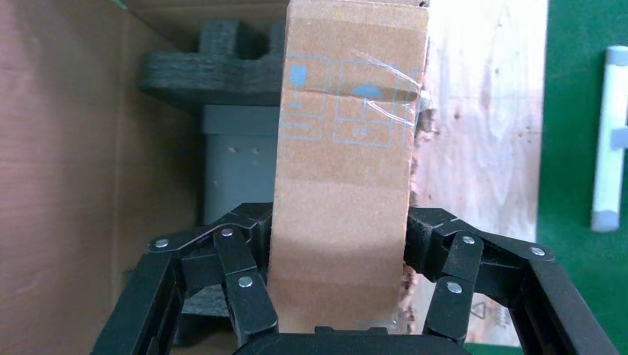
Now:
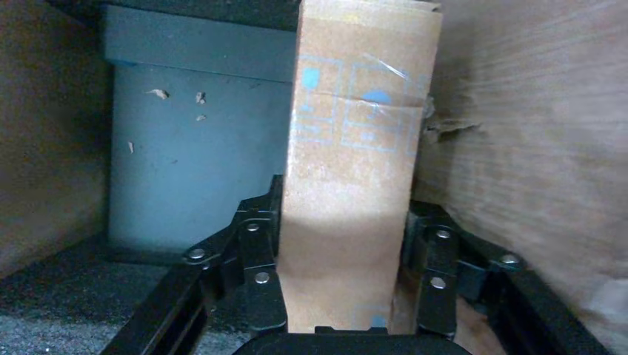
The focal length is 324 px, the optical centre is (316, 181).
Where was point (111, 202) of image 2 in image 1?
[203, 219]
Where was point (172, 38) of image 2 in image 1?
[240, 118]
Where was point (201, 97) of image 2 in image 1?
[257, 150]
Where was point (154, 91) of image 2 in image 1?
[228, 148]
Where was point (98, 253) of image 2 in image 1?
hidden
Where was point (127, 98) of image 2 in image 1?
[213, 154]
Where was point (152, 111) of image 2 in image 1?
[226, 160]
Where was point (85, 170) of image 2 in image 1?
[188, 200]
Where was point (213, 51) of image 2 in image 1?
[263, 123]
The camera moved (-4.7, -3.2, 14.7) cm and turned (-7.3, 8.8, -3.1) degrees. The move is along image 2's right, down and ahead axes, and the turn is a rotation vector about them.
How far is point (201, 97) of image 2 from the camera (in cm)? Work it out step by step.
Match in image 1: (257, 150)
Lens distortion: small
Corrected for the turn = (257, 150) rotated by (7.3, -8.8, 3.1) degrees = (205, 101)
Shift in x = 205 - 201 = 4 px, too small to triangulate
Estimated depth ~ 27.7 cm
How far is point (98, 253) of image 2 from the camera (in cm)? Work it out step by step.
Match in image 1: hidden, so can't triangulate
Estimated depth ~ 29.2 cm
